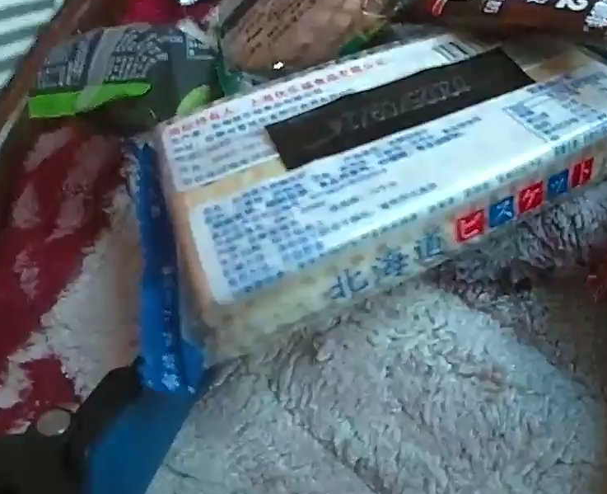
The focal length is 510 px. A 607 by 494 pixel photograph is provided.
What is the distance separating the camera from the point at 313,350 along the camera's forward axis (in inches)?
4.27

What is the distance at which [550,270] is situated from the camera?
10.0cm

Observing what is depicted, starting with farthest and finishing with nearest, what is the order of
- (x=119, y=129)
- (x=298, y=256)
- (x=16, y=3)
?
(x=16, y=3) → (x=119, y=129) → (x=298, y=256)

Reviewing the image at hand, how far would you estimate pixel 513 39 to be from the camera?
0.108m

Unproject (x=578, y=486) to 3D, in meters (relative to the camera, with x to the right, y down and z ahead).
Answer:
(0.051, 0.051, 0.082)

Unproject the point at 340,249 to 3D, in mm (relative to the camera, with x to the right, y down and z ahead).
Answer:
(6, 0, 79)

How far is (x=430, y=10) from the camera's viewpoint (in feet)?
0.376

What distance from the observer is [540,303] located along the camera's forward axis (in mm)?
101

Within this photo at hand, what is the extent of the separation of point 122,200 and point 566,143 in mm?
116

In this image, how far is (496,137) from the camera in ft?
0.291

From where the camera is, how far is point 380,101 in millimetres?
100

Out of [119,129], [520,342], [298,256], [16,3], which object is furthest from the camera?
[16,3]

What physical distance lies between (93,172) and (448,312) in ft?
0.367

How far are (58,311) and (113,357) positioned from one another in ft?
0.086

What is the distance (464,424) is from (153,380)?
0.194ft

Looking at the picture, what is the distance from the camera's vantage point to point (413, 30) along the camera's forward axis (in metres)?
0.116

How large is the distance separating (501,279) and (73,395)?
110 mm

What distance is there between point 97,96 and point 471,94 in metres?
0.092

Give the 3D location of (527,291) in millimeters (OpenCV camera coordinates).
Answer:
(48, 11, 102)

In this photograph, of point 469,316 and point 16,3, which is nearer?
point 469,316

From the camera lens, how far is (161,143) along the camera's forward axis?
10.3 cm

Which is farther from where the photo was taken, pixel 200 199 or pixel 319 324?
pixel 319 324

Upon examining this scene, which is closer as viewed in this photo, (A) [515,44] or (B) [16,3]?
(A) [515,44]
